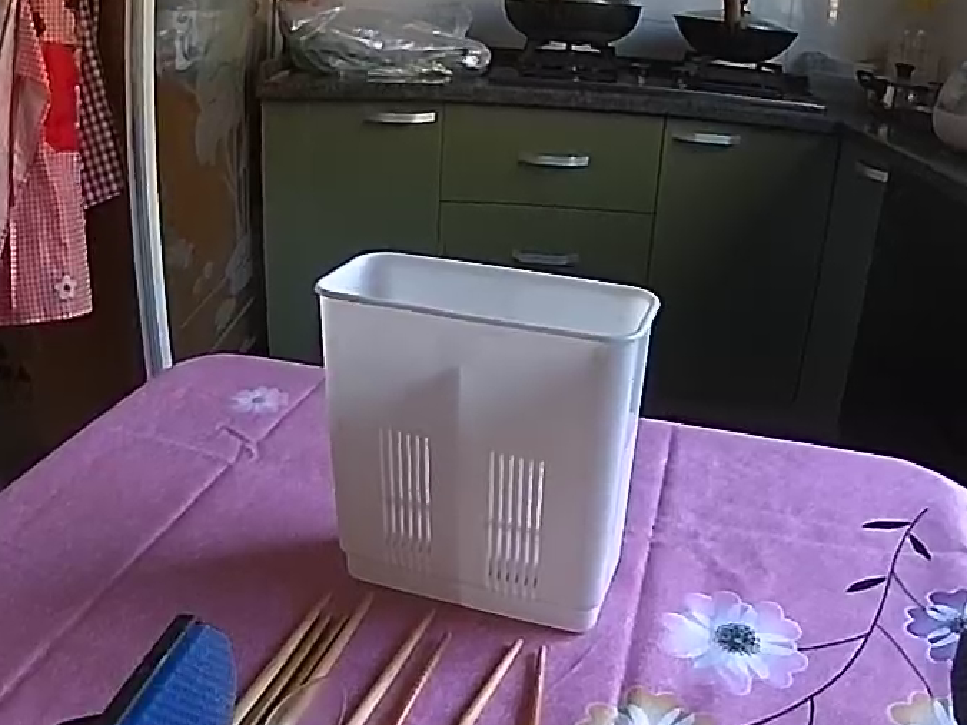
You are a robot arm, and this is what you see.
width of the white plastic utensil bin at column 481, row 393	5.5 in
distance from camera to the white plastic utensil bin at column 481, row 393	14.6 in
